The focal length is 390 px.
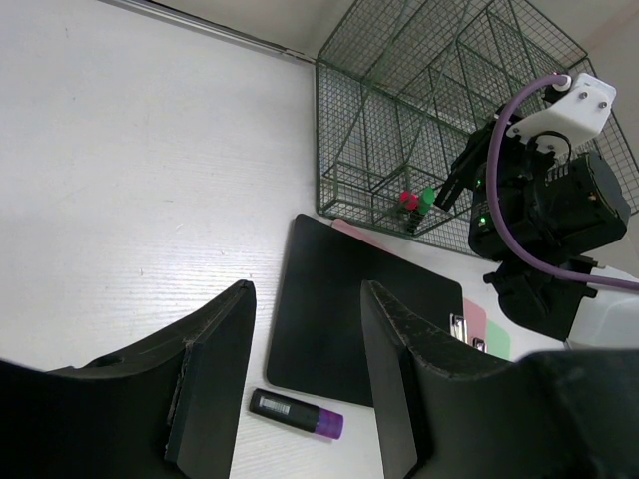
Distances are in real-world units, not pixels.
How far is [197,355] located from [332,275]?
16.48 inches

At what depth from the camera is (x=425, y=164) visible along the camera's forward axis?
701mm

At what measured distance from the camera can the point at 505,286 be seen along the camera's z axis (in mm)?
358

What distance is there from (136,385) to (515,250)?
0.335m

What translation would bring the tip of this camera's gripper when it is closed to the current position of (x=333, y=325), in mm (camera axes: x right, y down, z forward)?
(19, 80, 321)

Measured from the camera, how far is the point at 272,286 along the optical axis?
455mm

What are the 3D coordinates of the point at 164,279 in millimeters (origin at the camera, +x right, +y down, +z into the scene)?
(-161, 35, 396)

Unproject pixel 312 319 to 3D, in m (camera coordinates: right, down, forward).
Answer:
(-0.013, 0.087, 0.459)

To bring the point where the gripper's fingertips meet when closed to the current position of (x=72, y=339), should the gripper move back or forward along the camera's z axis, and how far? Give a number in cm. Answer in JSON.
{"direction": "forward", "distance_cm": 18.7}

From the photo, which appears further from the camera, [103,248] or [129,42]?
[129,42]

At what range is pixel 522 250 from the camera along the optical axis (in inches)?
12.98

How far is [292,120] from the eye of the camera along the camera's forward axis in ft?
1.881

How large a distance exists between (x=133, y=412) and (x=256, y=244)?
1.359ft

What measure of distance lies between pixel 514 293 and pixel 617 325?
0.267 ft

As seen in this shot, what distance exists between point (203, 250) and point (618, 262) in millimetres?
736

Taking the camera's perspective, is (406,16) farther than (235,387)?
Yes

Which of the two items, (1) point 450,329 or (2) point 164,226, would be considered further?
(1) point 450,329

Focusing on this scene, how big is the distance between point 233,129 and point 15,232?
0.269 metres

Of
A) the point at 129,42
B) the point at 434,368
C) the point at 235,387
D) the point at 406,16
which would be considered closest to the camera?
the point at 434,368

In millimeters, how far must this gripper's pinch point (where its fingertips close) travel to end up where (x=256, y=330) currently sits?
293

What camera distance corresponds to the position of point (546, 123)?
349 millimetres

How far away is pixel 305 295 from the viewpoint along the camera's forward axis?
1.527 feet

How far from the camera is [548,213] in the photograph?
32.1cm

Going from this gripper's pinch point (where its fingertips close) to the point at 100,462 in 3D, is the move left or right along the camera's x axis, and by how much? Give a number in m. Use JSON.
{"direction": "left", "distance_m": 0.024}

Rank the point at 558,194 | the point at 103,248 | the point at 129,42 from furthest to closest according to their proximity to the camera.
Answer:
the point at 129,42, the point at 103,248, the point at 558,194

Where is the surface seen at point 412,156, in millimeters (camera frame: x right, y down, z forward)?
(159, -157, 687)

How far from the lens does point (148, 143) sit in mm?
444
